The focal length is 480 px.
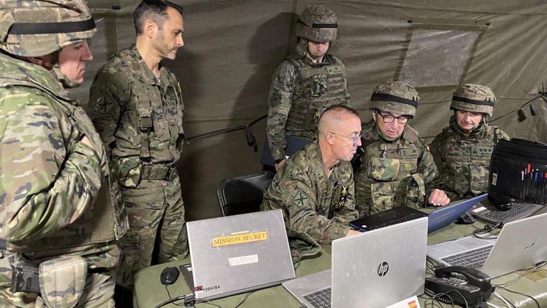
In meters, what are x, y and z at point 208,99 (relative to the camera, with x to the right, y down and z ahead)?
(-0.42, -0.36, 3.11)

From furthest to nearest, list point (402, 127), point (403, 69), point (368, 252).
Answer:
1. point (403, 69)
2. point (402, 127)
3. point (368, 252)

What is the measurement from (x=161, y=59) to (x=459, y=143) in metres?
1.86

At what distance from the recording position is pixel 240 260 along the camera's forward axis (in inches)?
58.0

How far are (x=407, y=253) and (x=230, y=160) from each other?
208cm

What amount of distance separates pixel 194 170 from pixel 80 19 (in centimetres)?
196

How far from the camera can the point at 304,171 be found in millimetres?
2041

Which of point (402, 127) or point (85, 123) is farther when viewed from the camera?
point (402, 127)

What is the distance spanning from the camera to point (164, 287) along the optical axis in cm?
151

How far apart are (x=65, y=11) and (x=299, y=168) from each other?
1.11 m

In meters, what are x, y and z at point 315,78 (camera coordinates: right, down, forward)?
(0.25, -0.46, 2.88)

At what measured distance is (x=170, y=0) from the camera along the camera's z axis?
9.14 feet

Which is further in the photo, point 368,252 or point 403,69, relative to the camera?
point 403,69

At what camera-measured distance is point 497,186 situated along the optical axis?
234 cm

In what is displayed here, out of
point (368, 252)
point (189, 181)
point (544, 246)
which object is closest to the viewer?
point (368, 252)

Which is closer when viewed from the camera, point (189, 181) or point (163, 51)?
point (163, 51)

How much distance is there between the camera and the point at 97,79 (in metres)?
2.08

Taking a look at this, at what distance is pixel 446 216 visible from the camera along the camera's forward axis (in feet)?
6.41

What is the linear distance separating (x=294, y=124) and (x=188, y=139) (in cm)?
70

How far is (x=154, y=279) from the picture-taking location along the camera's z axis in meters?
1.54

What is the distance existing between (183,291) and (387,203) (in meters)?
1.41

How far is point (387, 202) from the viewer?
2.57m

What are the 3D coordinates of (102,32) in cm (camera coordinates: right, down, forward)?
(-95, -68, 267)
